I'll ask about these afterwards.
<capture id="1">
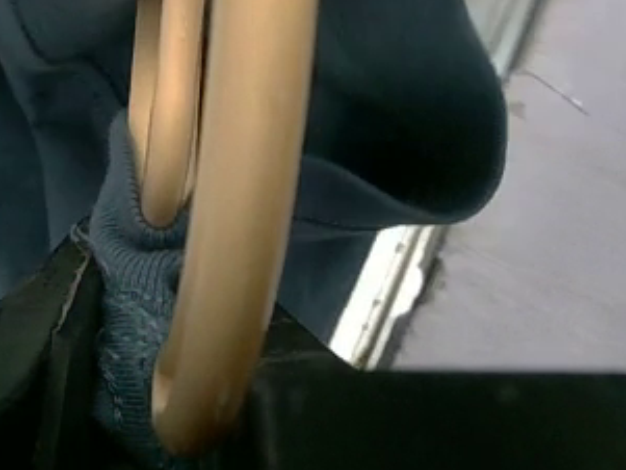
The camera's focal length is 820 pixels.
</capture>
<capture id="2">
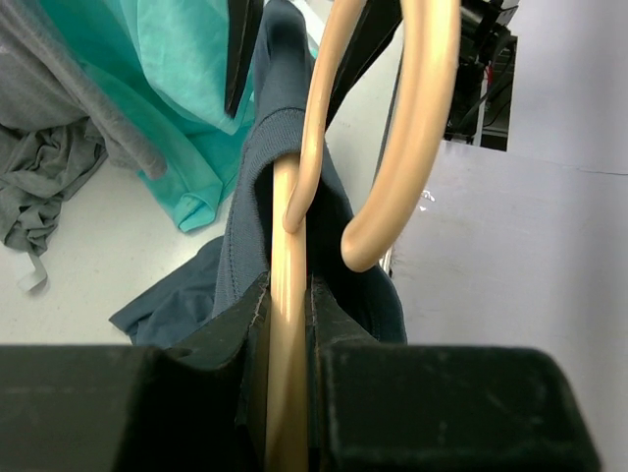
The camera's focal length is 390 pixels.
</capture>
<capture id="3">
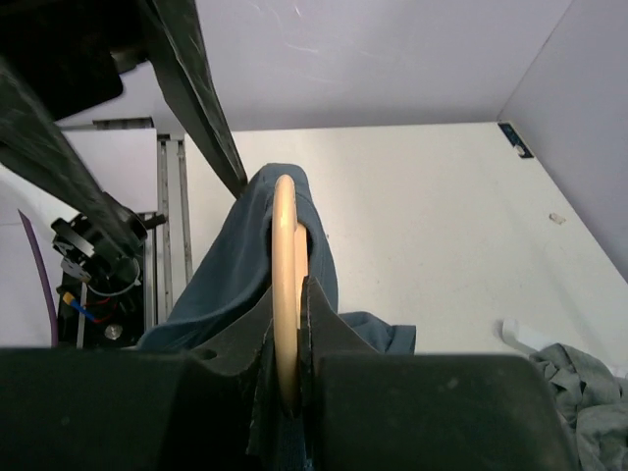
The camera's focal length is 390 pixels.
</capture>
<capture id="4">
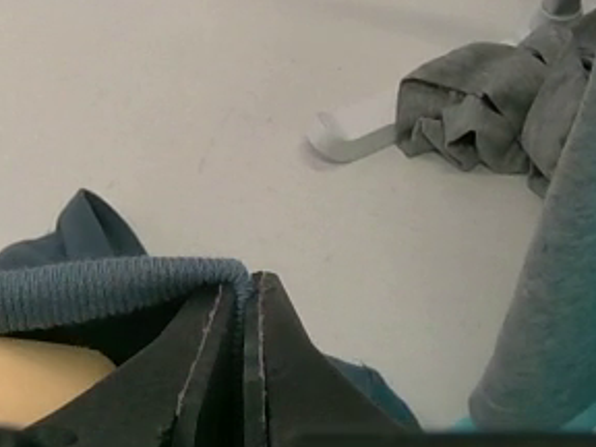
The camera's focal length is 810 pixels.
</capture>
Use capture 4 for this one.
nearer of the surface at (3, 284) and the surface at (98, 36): surface at (3, 284)
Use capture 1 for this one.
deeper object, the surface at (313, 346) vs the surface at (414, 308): surface at (414, 308)
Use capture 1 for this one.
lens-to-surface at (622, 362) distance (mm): 425
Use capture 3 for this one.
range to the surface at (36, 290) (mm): 493
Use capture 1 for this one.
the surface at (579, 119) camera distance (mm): 442
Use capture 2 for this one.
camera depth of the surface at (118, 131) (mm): 420
